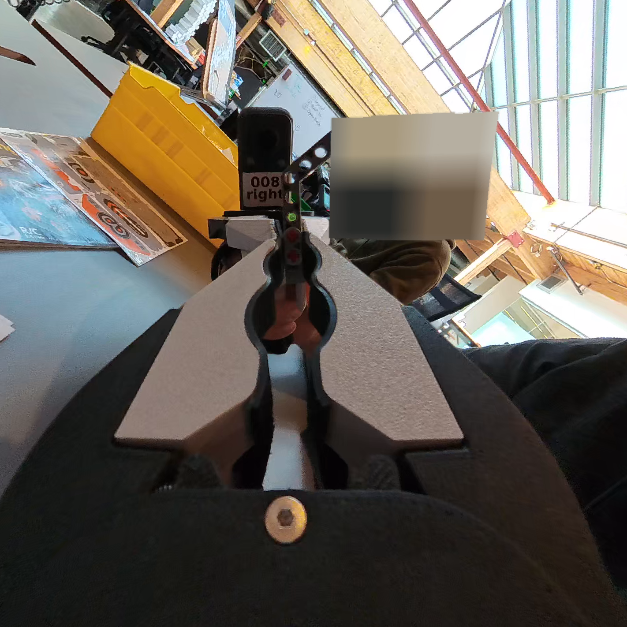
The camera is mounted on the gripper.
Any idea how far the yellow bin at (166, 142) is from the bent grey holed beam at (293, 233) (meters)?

around 0.371 meters

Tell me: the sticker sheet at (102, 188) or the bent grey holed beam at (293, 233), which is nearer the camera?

the bent grey holed beam

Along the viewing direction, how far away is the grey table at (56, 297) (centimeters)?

around 21.4 centimeters

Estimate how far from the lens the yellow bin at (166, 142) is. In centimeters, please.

around 41.0 centimeters

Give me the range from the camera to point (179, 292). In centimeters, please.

around 33.3 centimeters

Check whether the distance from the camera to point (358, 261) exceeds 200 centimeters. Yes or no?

no

